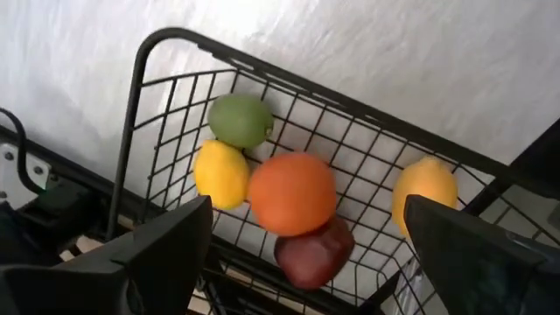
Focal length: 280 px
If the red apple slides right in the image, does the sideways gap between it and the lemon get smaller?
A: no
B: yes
A
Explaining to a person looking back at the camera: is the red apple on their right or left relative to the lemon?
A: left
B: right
A
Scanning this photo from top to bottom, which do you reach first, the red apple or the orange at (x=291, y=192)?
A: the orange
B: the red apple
A
